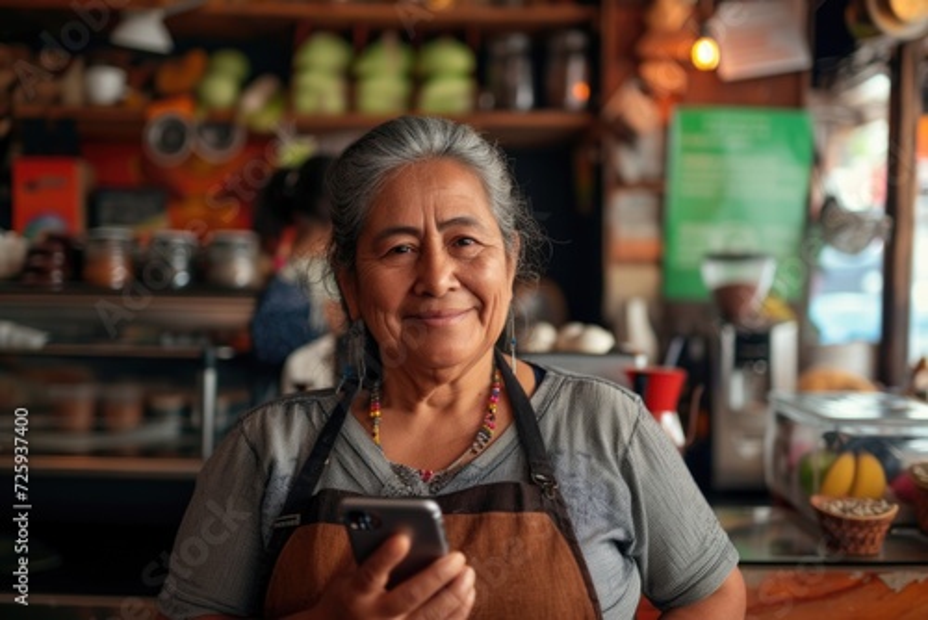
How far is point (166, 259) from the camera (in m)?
3.496
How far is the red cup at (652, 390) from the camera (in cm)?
218.6
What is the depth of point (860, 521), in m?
1.895
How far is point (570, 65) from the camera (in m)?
3.869
